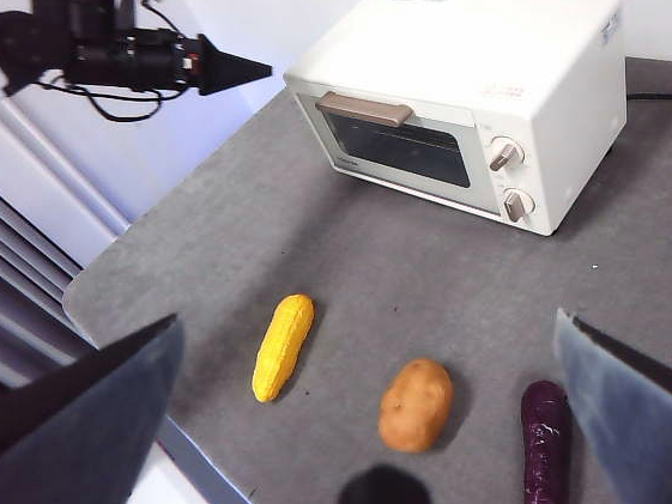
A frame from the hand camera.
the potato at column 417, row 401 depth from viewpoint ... 10cm
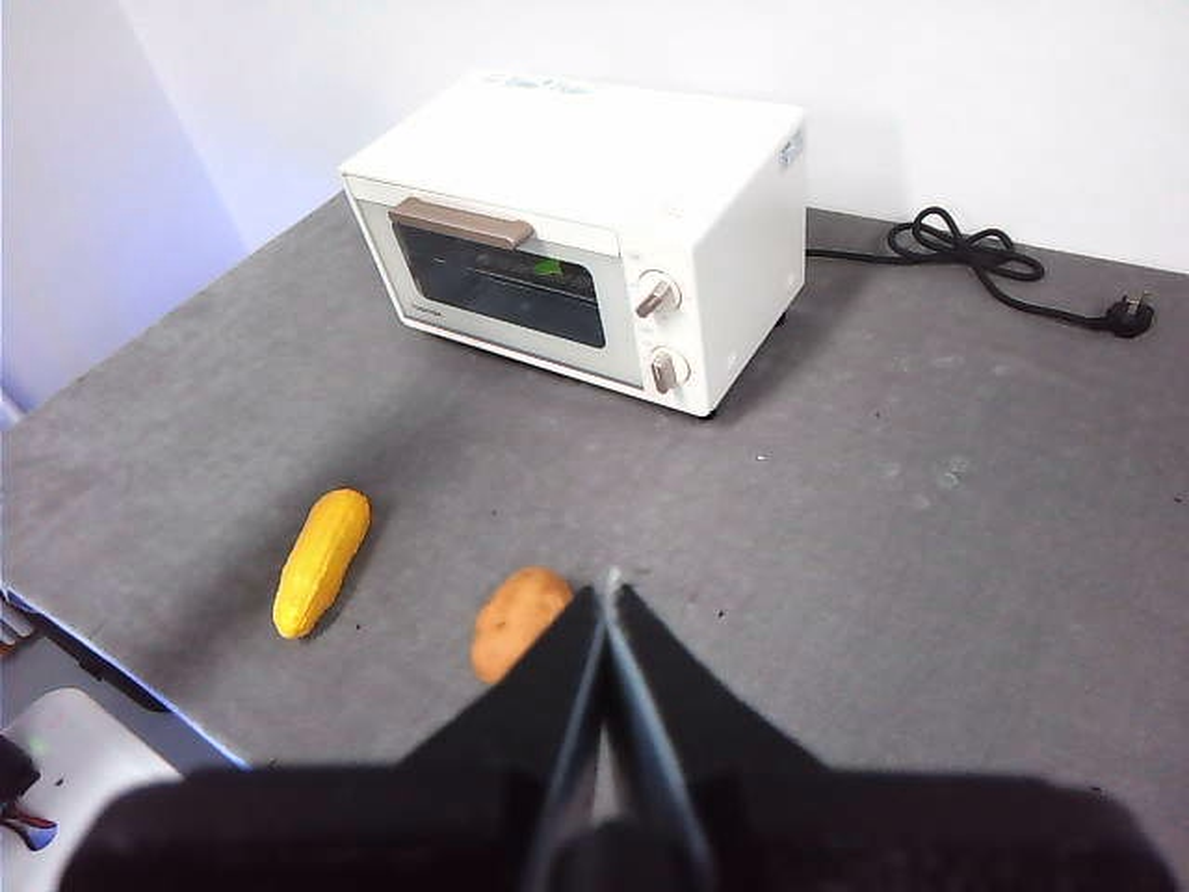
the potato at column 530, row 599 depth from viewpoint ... 58cm
